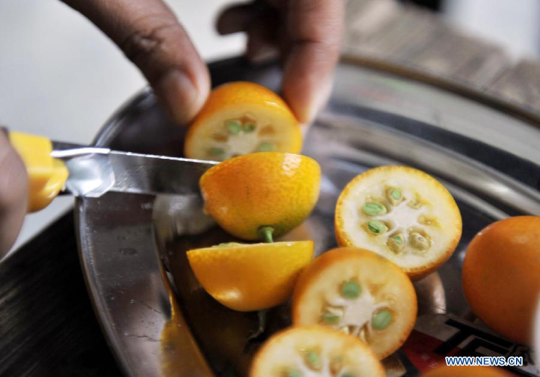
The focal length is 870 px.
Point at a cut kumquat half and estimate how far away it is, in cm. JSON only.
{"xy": [314, 355], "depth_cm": 23.2}
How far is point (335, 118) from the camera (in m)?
0.346
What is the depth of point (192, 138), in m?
0.309
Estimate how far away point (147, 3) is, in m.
0.305
